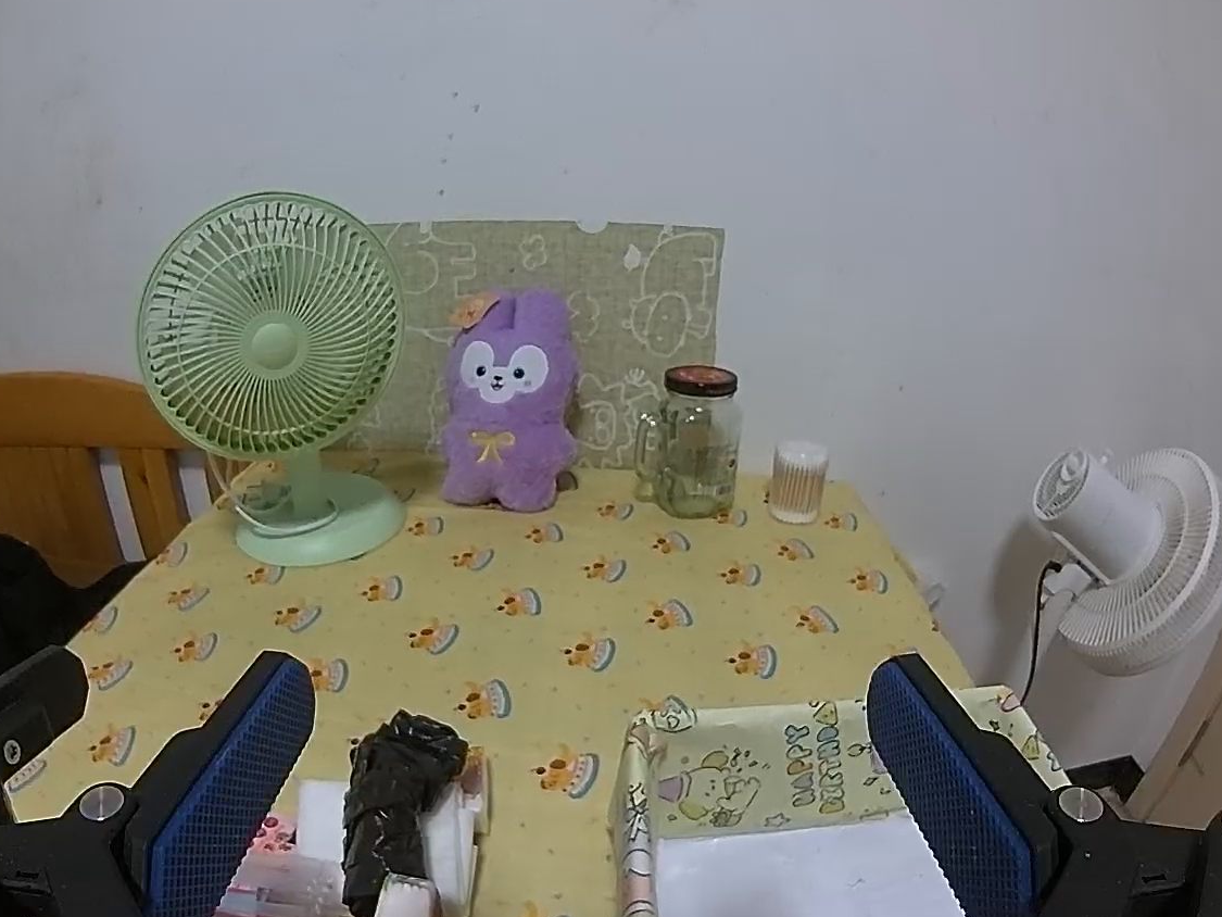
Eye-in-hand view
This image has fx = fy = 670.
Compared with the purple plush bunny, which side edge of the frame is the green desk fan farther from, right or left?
right
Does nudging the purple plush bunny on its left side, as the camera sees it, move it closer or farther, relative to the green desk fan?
farther
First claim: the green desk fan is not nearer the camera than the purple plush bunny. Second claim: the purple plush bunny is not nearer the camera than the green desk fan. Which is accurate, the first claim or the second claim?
the second claim
